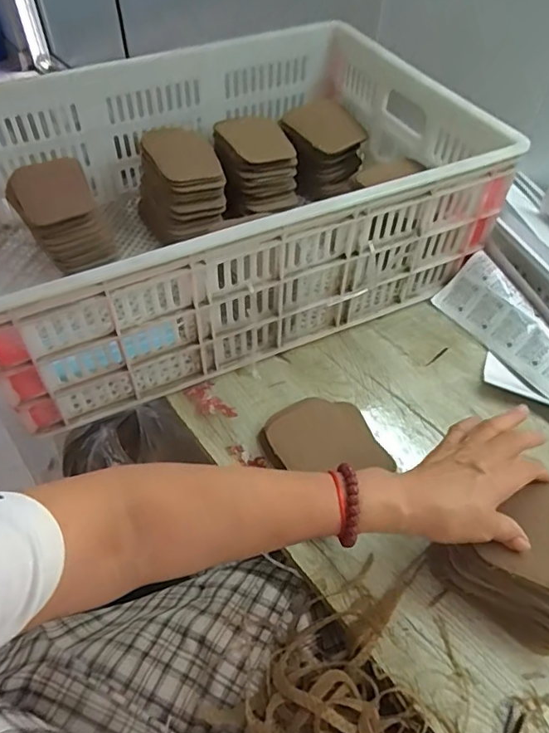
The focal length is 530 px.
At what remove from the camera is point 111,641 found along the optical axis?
18.19 inches

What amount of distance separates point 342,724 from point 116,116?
798 millimetres

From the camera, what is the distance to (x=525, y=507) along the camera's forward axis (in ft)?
1.431

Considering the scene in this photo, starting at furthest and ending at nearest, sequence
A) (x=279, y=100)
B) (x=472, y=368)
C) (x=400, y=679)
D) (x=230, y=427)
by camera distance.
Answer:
(x=279, y=100), (x=472, y=368), (x=230, y=427), (x=400, y=679)

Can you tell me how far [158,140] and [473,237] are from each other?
1.568 ft

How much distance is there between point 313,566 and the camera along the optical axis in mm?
475

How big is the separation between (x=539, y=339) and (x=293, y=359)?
0.281 metres

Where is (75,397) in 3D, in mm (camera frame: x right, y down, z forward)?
(-219, 35, 577)

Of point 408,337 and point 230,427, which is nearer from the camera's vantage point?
point 230,427

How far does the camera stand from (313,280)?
59.7cm

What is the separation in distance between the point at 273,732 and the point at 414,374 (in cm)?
40.2

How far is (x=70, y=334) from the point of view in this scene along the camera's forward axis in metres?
0.486

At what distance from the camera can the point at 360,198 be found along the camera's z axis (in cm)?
54.0

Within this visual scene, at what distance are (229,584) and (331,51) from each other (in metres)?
0.808

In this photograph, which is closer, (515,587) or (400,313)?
(515,587)

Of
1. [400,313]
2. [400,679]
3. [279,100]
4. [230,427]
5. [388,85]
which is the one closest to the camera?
[400,679]

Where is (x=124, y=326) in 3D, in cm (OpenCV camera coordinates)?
(-14.5, -3.7, 51.3)

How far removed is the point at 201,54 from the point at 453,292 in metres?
0.483

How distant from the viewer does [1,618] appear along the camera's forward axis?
23.9 centimetres

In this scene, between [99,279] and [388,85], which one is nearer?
[99,279]

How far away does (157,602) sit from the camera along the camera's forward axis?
51.8cm

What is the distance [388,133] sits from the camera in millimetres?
809

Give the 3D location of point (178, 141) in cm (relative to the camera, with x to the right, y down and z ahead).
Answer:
(-14.8, -33.8, 83.6)
